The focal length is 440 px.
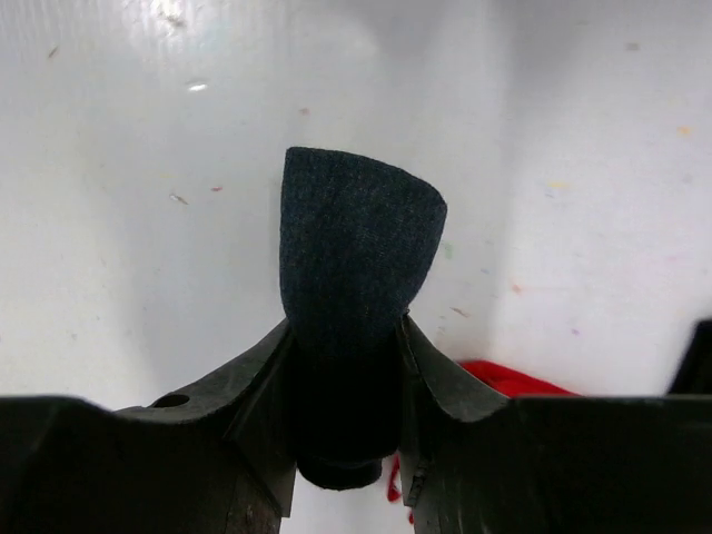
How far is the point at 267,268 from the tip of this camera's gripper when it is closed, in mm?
47

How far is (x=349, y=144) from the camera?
164 mm

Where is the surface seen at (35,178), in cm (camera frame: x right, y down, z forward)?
(-11.6, -3.0, 15.3)

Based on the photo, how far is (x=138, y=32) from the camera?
0.465 ft

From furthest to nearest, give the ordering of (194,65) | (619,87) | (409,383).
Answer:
(619,87) > (194,65) > (409,383)

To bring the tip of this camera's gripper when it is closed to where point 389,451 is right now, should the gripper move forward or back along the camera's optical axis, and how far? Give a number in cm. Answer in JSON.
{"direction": "back", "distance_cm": 2.7}

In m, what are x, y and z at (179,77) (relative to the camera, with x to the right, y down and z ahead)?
(-0.063, -0.064, 0.148)

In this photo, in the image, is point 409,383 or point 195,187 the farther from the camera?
point 195,187

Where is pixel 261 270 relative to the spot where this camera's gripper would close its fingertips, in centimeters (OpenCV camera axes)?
(-3.6, -1.6, 2.7)

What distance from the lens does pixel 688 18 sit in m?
0.163

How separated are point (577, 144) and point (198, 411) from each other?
0.560ft

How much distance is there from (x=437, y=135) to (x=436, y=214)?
5.8 centimetres

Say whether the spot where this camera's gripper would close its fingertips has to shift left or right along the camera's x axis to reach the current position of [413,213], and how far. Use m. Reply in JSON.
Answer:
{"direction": "right", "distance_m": 0.018}

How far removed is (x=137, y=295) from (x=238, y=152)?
71 millimetres

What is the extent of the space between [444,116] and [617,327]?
0.446 feet

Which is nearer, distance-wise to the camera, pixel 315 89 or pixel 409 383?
pixel 409 383

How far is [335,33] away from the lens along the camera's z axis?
14.9cm

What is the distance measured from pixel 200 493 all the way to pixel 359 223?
7.0 cm

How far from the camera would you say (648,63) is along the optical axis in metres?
0.168

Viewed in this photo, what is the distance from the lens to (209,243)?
17.0 centimetres

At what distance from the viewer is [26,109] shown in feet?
0.476

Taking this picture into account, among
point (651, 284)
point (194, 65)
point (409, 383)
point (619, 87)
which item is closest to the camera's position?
point (409, 383)

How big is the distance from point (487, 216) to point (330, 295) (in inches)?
3.74

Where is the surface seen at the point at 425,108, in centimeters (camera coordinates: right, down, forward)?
(2.3, -5.8, 16.3)

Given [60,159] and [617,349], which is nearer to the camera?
[60,159]

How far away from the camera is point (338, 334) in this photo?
115mm

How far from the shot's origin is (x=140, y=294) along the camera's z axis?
173 mm
